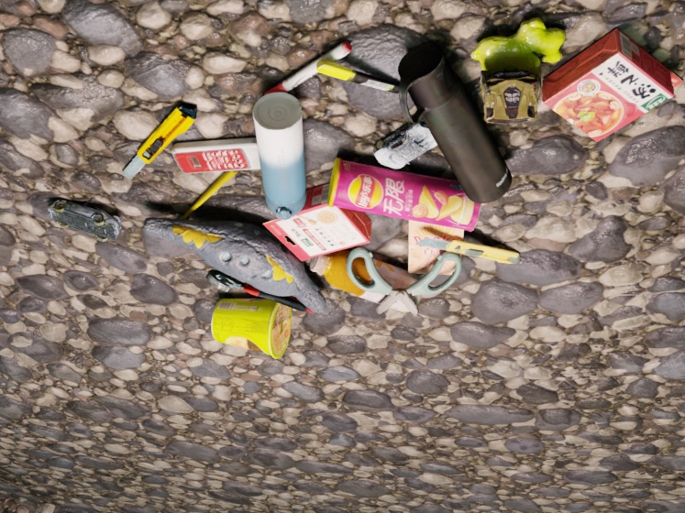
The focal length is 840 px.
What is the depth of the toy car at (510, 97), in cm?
102.1
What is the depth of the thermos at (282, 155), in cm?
115.7
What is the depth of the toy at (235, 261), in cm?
135.9
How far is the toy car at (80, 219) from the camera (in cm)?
136.9
